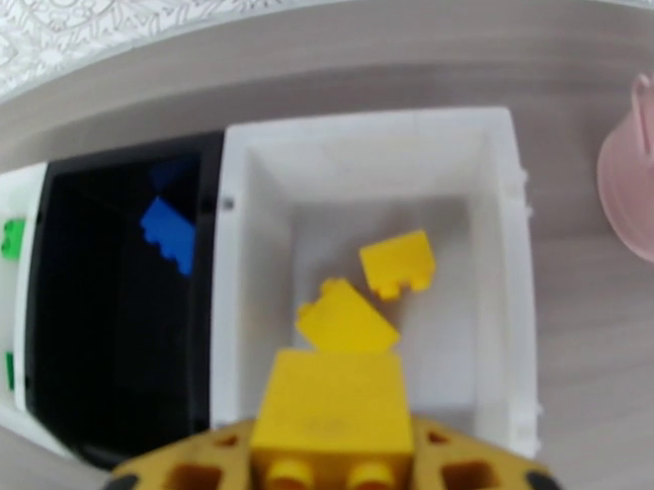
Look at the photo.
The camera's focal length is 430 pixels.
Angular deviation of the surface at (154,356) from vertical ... 88°
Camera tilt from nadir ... 17°
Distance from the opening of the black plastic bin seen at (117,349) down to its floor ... 7.6 centimeters
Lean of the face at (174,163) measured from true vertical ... 4°
